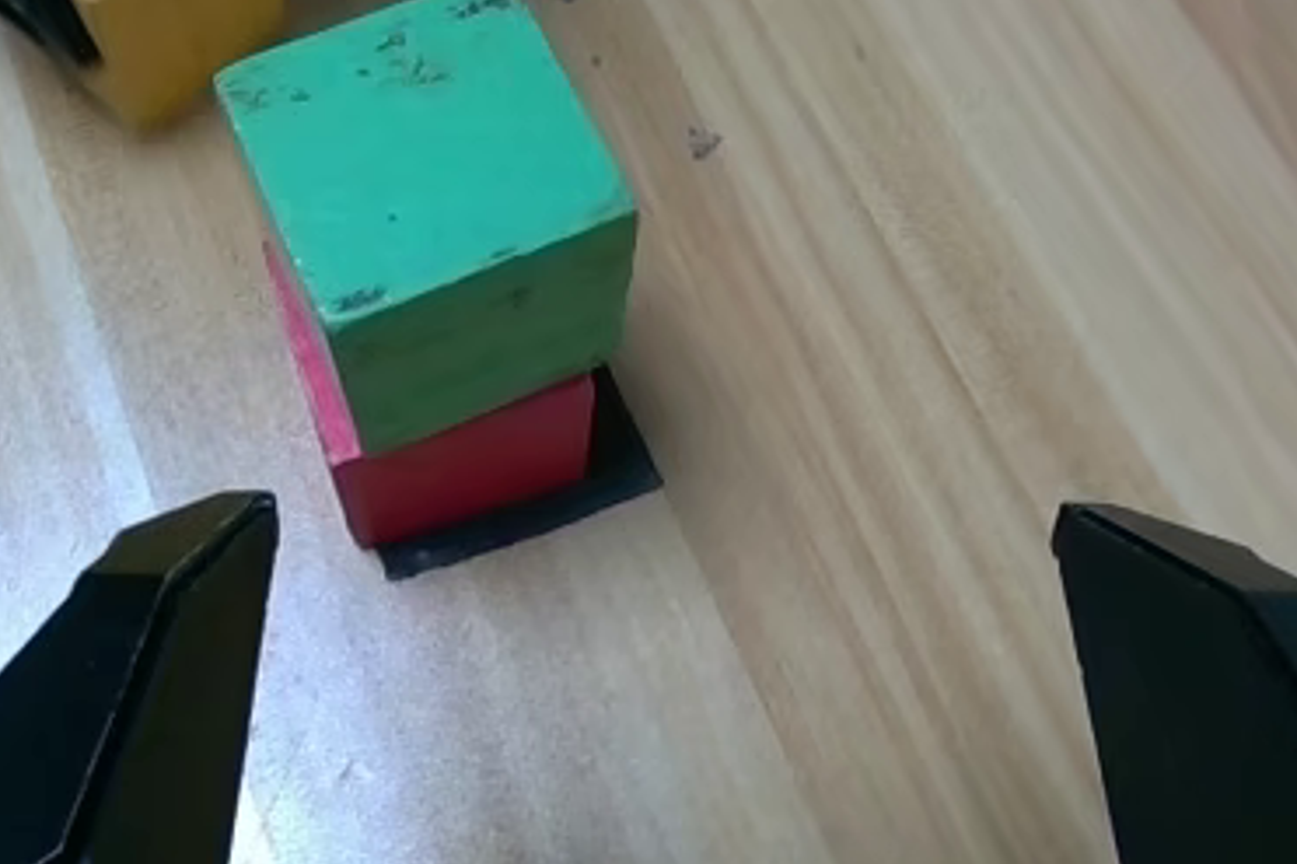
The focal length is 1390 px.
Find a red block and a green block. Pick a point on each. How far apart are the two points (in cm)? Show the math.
Red block: pixel (459, 463), depth ≈ 20.5 cm
Green block: pixel (431, 194), depth ≈ 15.8 cm
Difference in the image plane ≈ 3.0 cm
Depth difference = 20.5 − 15.8 = 4.7 cm
Total distance = √(difference in the image plane² + depth difference²) = √(3.0² + 4.7²) = 5.6 cm
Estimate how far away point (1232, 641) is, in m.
0.10
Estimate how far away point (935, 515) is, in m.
0.23
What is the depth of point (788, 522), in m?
0.23
